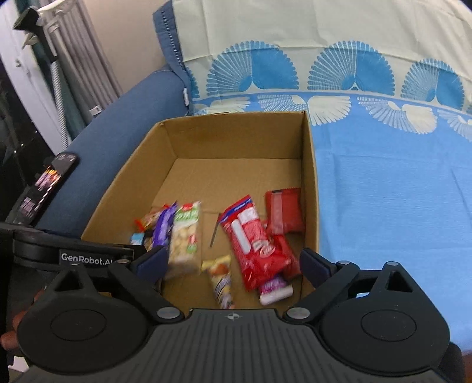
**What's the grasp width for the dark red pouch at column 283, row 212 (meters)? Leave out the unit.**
0.051

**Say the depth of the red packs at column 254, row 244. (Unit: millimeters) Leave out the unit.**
275

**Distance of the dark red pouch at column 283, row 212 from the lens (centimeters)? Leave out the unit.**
30.9

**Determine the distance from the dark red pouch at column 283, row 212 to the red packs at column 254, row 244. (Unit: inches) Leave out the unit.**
2.7

